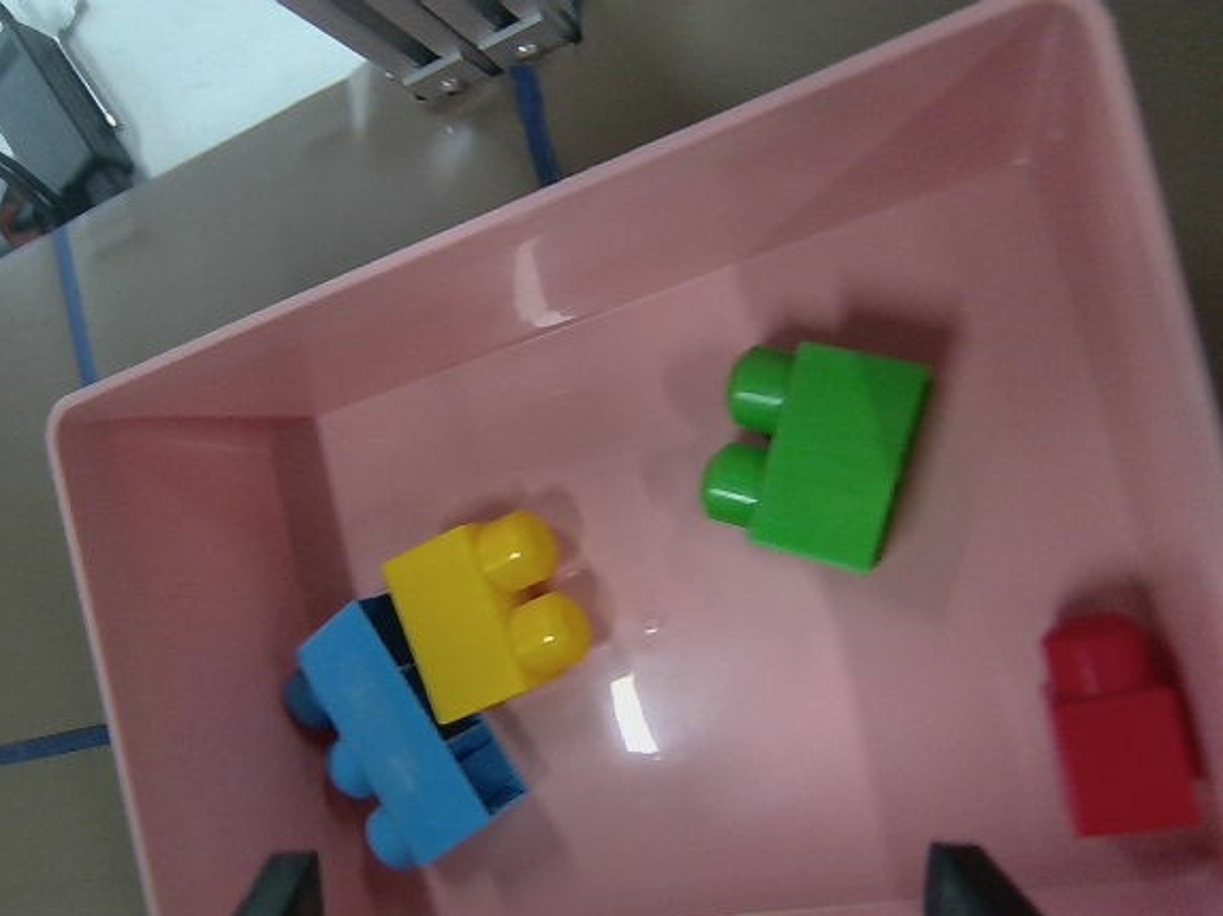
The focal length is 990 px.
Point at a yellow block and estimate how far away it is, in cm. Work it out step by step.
Position in the image: (489, 641)
Endpoints: (454, 528), (521, 693)
Apparent size = sqrt((521 - 454)^2 + (693 - 528)^2) = 178 px
True size: about 6.2 cm
Depth = focal length * true size / apparent size = 990 * 6.2 / 178 = 34.5 cm
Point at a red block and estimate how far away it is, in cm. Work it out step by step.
Position in the image: (1121, 727)
Endpoints: (1107, 616), (1134, 832)
Apparent size = sqrt((1134 - 1107)^2 + (832 - 616)^2) = 218 px
True size: about 6.0 cm
Depth = focal length * true size / apparent size = 990 * 6.0 / 218 = 27.2 cm
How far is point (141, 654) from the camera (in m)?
0.34
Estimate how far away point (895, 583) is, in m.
0.32
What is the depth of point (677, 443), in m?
0.35
